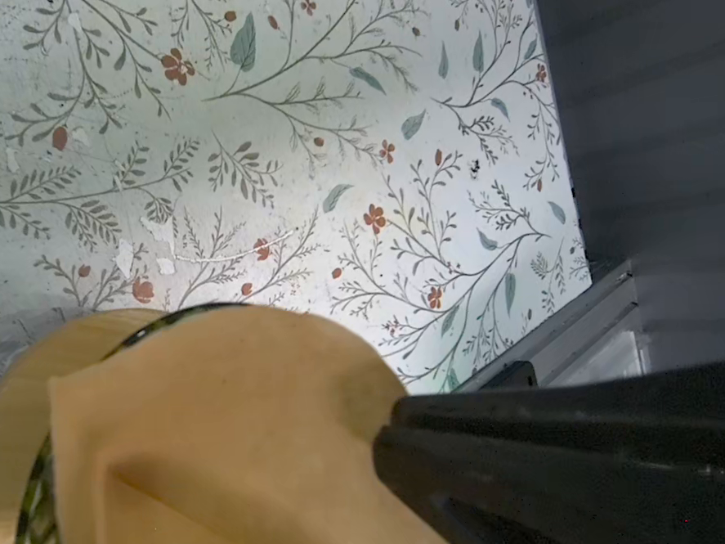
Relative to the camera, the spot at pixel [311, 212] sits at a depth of 14.1 in.
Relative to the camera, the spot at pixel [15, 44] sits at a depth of 9.1 in.
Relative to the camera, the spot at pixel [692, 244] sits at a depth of 24.8 in.
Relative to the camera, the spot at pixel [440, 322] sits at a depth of 17.3 in.
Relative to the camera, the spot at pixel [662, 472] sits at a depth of 3.7 in.
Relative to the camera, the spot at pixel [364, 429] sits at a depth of 5.2 in.
